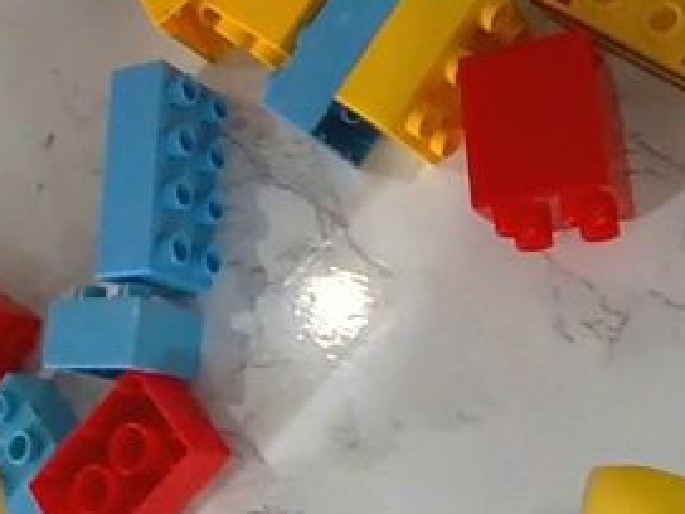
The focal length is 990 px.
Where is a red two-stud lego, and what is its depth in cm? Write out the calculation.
Location: (545, 137)
Edge pixels: (527, 39), (556, 231)
Size in pixels = √((556 - 527)² + (231 - 39)²) = 194 px
Real size ≈ 4.7 cm
Depth = focal length · real size / size in pixels = 990 · 4.7 / 194 = 24.0 cm
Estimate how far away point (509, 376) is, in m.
0.24
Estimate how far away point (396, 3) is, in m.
0.26
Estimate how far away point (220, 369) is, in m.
0.28
